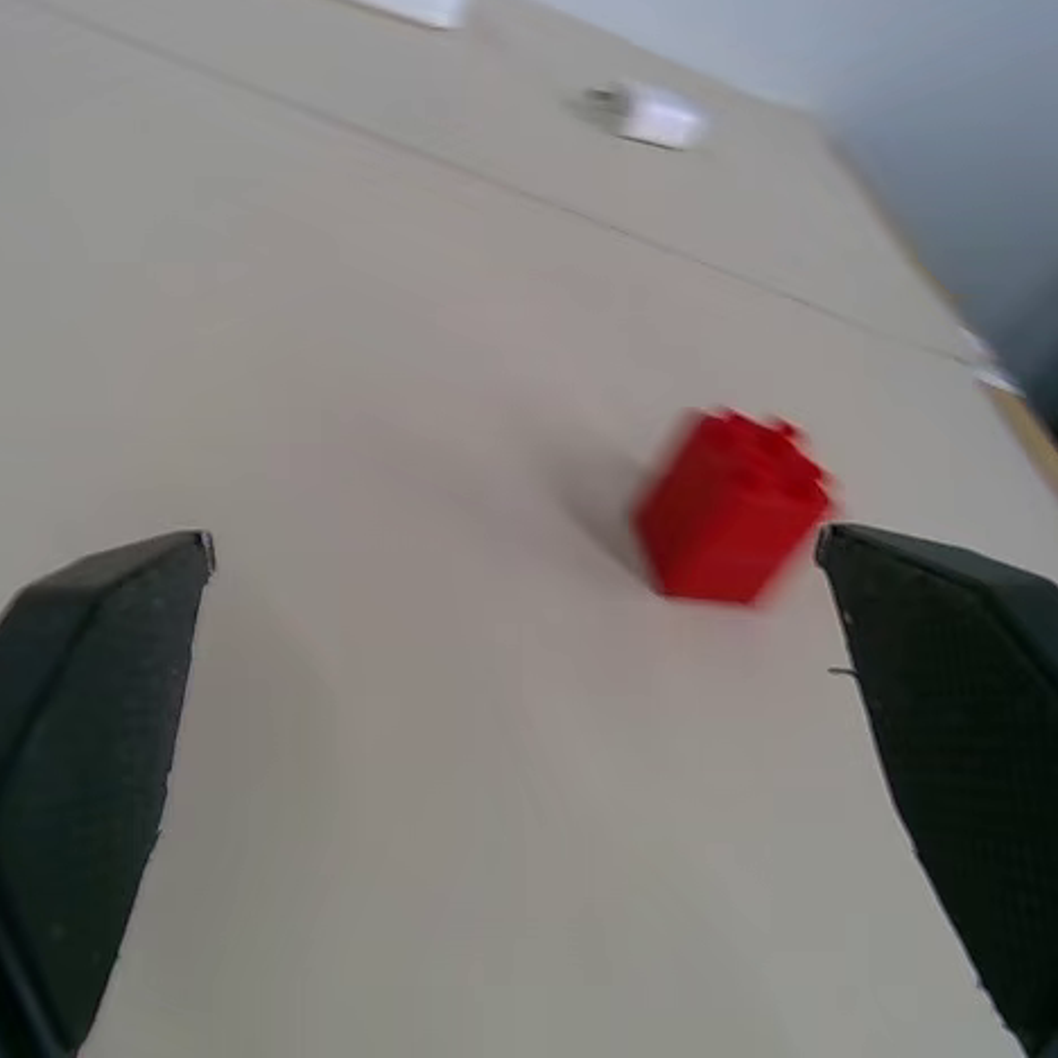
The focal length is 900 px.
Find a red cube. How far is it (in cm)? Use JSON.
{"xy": [738, 498], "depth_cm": 20.9}
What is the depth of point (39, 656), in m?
0.065
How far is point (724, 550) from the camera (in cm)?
21.7
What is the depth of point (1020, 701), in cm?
6.8
